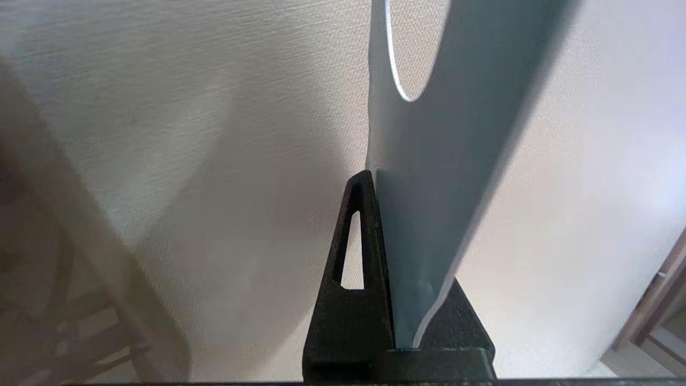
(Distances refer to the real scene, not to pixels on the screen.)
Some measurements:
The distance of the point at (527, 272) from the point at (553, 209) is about 9cm.
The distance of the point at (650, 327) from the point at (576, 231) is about 79cm.
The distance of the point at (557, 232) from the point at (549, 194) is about 8cm.
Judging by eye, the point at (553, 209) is 37cm from the camera.
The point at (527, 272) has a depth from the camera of 41cm.
